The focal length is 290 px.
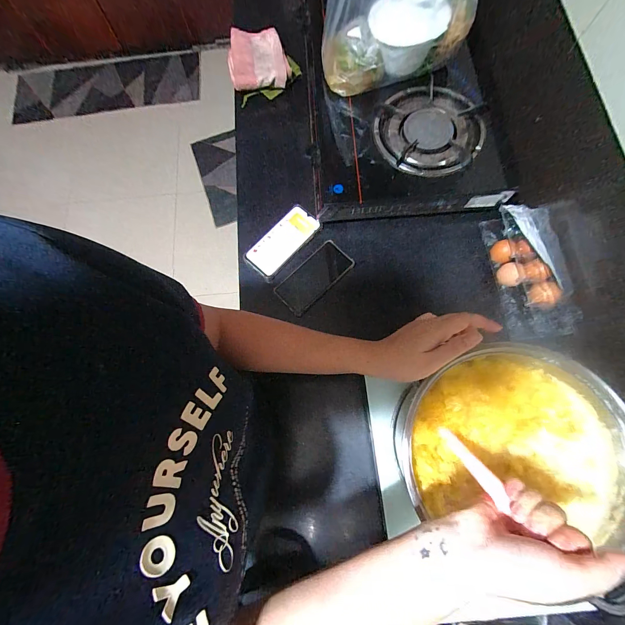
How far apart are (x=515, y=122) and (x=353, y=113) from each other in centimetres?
31.9

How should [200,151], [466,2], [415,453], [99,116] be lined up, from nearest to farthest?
[415,453], [466,2], [200,151], [99,116]

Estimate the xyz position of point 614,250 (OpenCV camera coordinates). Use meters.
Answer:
(0.525, -0.107, 0.522)

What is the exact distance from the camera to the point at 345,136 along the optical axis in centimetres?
72.1

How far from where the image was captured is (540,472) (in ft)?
1.165

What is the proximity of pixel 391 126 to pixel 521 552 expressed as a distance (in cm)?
65.1

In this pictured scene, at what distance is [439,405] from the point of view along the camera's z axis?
36.4cm

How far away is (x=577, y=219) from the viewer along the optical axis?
1.845 ft

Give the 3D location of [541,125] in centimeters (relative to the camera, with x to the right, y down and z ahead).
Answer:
(44.3, -36.1, 58.6)

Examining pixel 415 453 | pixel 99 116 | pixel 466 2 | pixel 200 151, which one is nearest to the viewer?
pixel 415 453

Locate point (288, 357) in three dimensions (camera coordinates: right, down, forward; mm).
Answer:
(-32, 59, 381)

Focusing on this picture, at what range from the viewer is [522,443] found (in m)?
0.366

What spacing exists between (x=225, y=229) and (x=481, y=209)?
130.1 centimetres

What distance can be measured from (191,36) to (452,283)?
8.264 feet

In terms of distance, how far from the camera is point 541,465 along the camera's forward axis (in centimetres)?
35.8

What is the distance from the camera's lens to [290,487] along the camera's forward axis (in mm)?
539

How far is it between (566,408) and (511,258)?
0.932 ft

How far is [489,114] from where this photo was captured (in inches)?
23.04

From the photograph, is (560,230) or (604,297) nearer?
(604,297)

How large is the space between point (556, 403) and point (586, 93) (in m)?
0.559

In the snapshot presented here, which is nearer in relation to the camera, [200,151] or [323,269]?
[323,269]

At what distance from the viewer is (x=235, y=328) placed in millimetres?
384

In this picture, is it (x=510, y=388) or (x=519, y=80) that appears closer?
(x=510, y=388)
